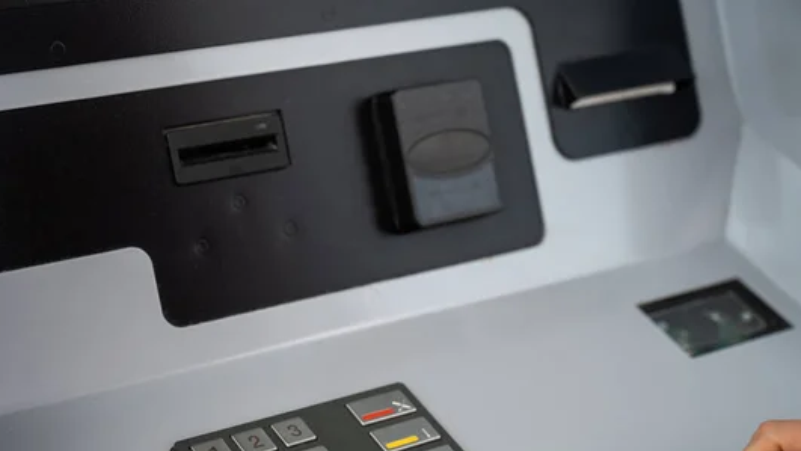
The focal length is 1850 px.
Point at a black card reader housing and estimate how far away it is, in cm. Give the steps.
Location: (436, 154)
Endpoints: (426, 86), (447, 222)
Span in pixels = √((447 − 426)² + (222 − 86)²) = 138 px
Physical span ≈ 8.9 cm
Depth = focal length × physical span / span in pixels = 1850 × 8.9 / 138 = 119.3 cm
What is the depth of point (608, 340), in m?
1.213
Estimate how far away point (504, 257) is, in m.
1.241
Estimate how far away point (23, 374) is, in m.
1.097
